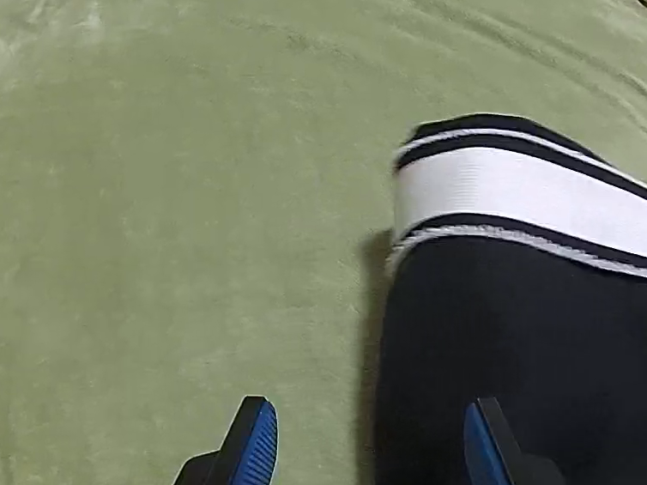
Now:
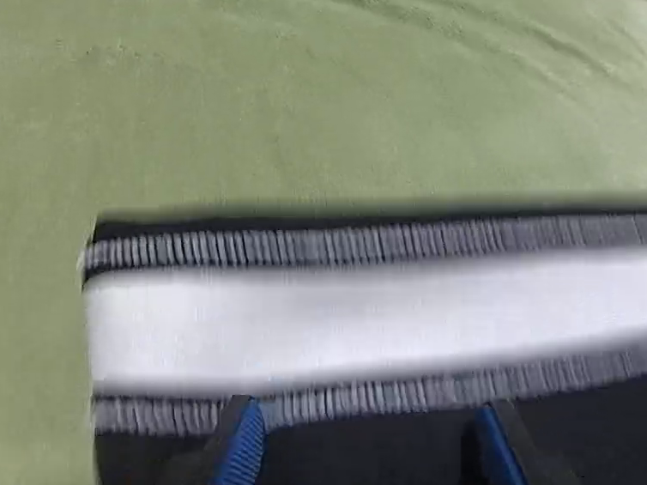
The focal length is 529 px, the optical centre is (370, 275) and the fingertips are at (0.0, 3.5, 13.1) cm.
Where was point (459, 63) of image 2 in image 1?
[574, 98]
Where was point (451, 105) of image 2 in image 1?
[569, 131]
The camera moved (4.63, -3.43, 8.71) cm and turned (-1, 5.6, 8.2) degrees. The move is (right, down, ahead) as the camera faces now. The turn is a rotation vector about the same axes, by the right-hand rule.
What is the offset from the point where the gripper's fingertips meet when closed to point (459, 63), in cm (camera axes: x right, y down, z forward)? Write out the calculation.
Match in image 1: (574, 98)
Lens distortion: too large to triangulate
Estimated depth ~ 28.9 cm
Right of the camera ~ 5.2 cm
Down from the camera ~ -12.4 cm
From the fingertips = (right, down, depth) - fingertips = (5.2, -12.4, 28.9) - (0.0, 3.5, 13.1) = (5.2, -15.9, 15.8) cm
Would the fingertips close on that exact spot? no
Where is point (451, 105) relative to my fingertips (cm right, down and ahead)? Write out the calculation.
Match in image 1: (569, 131)
Lens distortion: too large to triangulate
Estimated depth ~ 26.5 cm
Right of the camera ~ 4.3 cm
Down from the camera ~ -8.9 cm
From the fingertips = (right, down, depth) - fingertips = (4.3, -8.9, 26.5) - (0.0, 3.5, 13.1) = (4.3, -12.4, 13.4) cm
Would the fingertips close on that exact spot? no
